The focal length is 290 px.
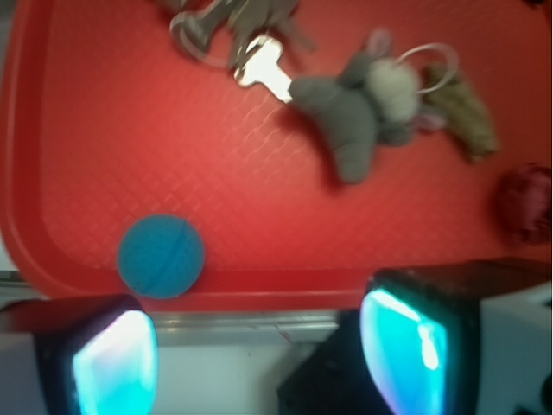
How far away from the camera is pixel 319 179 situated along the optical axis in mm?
180

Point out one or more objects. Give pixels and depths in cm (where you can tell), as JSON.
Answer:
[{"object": "ball", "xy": [161, 257]}, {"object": "mouse", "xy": [353, 111], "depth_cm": 15.6}, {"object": "tray", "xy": [130, 130], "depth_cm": 17.4}]

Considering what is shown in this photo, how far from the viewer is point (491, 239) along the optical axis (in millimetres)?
186

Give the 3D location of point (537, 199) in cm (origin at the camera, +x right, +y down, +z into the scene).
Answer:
(16.6, -0.8, 15.7)

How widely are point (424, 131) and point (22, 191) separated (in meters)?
0.256

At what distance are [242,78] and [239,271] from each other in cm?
12.1

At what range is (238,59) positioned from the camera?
6.90 inches

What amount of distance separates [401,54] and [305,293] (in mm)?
166

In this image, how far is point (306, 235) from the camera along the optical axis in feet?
0.592

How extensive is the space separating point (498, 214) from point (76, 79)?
11.57 inches

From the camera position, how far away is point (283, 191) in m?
0.179

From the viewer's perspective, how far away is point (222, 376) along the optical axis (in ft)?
0.590

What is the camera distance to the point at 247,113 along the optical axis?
17.7 centimetres

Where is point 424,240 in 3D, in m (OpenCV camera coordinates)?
(0.107, 0.019, 0.184)

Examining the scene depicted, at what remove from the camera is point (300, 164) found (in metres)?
0.180
